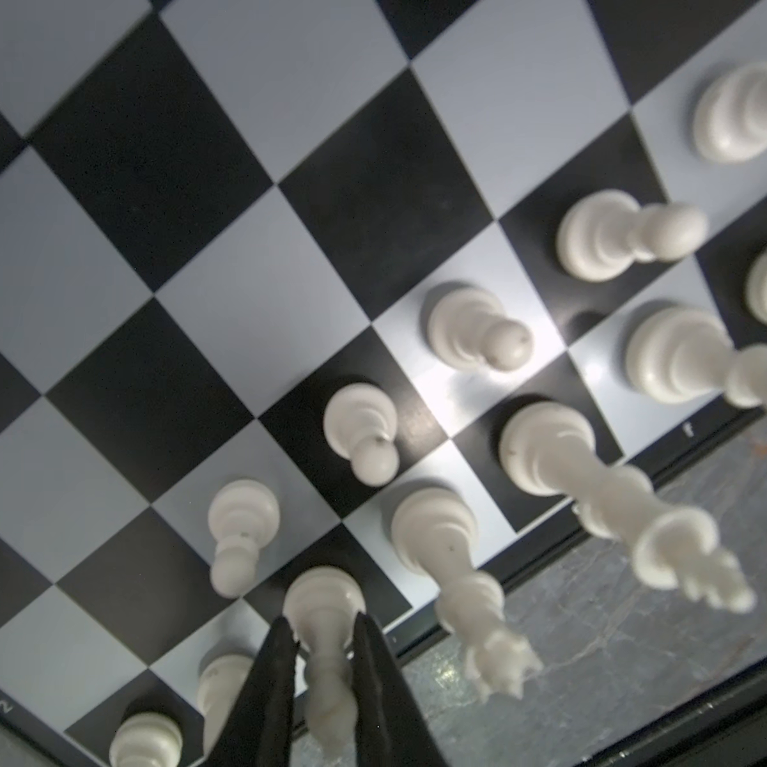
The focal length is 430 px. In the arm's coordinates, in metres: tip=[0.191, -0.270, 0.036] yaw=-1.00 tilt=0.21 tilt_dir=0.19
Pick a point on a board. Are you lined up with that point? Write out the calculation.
Board: at (88, 278)
Going straight down, the gripper lands at: (322, 638)
Gap right in the picture ≈ -0.044 m
Gap up in the picture ≈ 0.071 m
Picture right, in the arm's axes = (cos(yaw), sin(yaw)) = (cos(-1.00), sin(-1.00)) = (0.540, -0.841)
Picture up, in the arm's axes = (-sin(yaw), cos(yaw)) = (0.841, 0.540)
Move = gap right · picture right + gap up · picture up = -0.044 · (0.540, -0.841) + 0.071 · (0.841, 0.540) = (0.036, 0.075) m
Goal = tip + move = (0.191, -0.270) + (0.036, 0.075) = (0.227, -0.195) m
Length of the move = √(0.036² + 0.075²) = 0.083 m
Lined up (within 0.02 m)? 0.083 ≥ 0.02, so no
